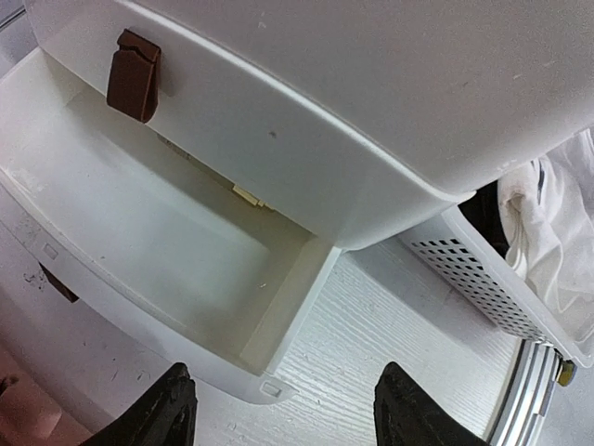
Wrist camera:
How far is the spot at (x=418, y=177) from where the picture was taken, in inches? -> 4.0 inches
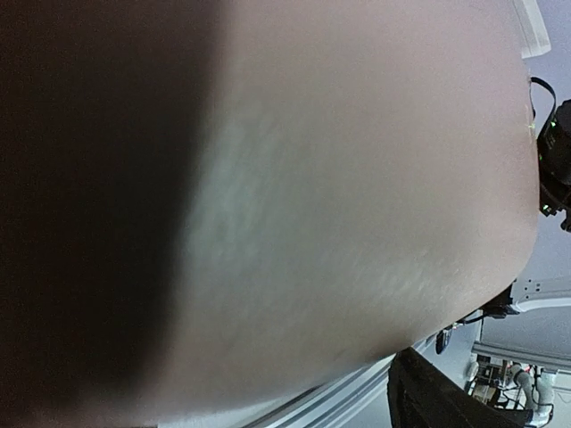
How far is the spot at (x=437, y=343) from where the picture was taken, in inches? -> 21.5 inches
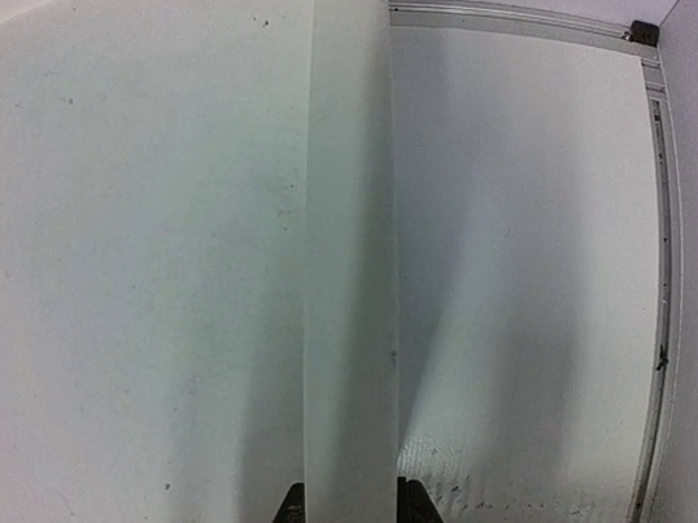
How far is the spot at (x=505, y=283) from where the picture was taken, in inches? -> 12.9 inches
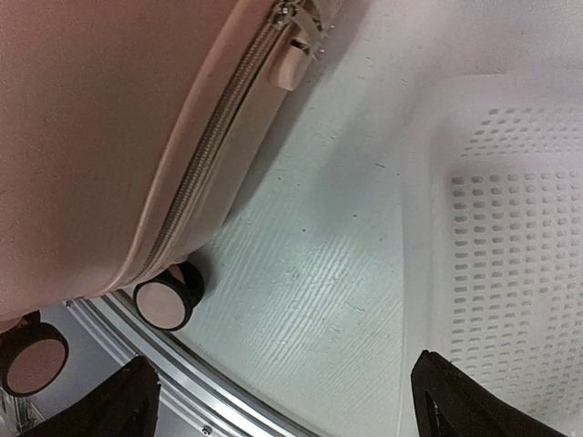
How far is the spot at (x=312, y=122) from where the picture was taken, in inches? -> 9.5 inches
